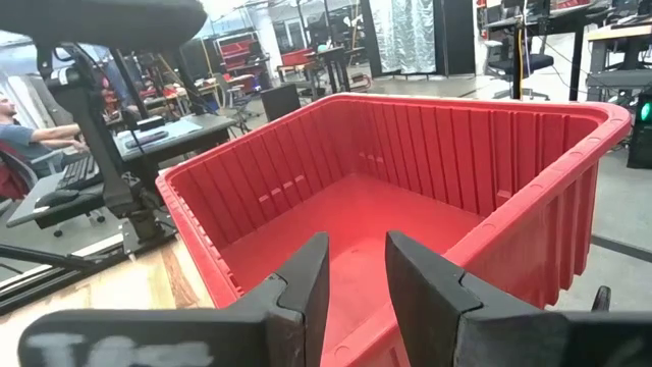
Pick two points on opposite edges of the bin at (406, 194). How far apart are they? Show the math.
Physical size: about 49.2 cm
Edges: (177, 224), (590, 239)
Size in pixels = sqrt((590 - 177)^2 + (239 - 224)^2) = 413 px
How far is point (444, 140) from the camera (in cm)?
55.0
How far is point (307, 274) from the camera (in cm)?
7.2
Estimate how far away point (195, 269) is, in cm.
67.3
